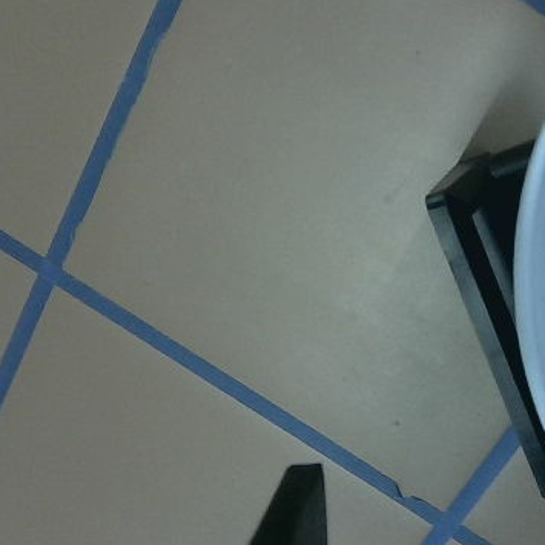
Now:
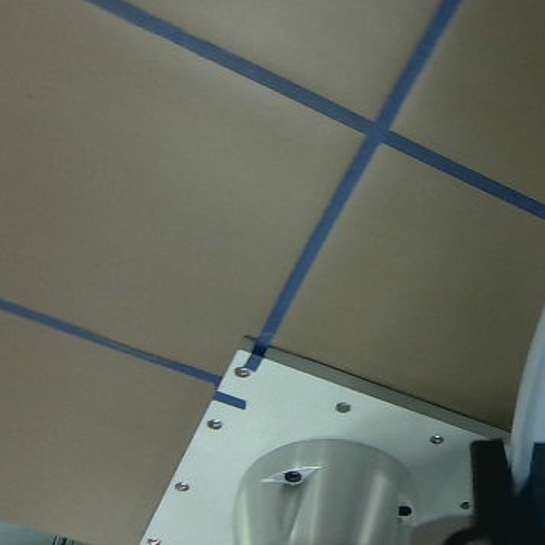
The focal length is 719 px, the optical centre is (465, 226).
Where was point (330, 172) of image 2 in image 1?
out of view
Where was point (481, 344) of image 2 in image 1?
out of view
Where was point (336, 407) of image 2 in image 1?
out of view
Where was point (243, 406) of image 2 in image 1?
out of view
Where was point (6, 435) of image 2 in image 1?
out of view
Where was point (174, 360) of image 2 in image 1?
out of view
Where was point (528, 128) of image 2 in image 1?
out of view
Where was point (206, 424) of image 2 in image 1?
out of view
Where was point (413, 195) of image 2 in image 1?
out of view
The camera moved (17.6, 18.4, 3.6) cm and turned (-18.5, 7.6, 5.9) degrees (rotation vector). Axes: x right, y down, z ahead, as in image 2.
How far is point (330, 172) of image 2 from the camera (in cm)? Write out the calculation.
In image 1: out of view, so can't triangulate
Depth ≈ 44.1 cm
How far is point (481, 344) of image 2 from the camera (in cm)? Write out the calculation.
In image 1: out of view, so can't triangulate
Depth ≈ 52.3 cm
